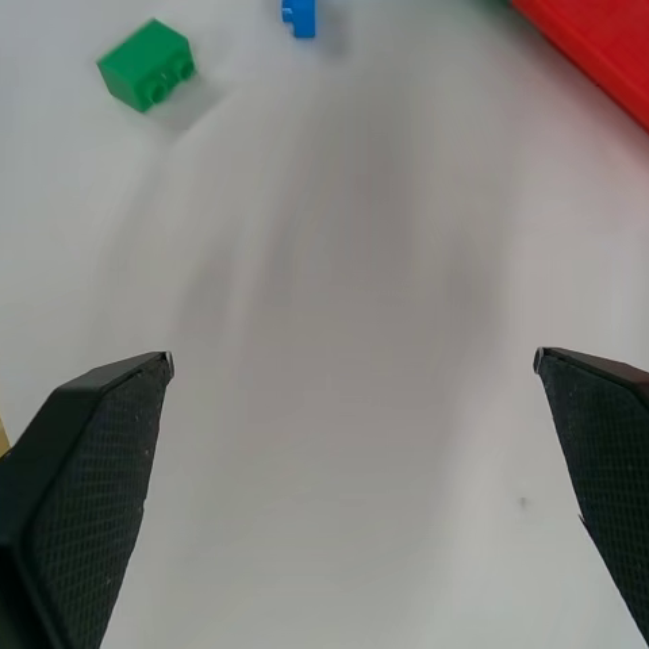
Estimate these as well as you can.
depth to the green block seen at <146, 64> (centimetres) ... 20
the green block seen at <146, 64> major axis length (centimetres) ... 4
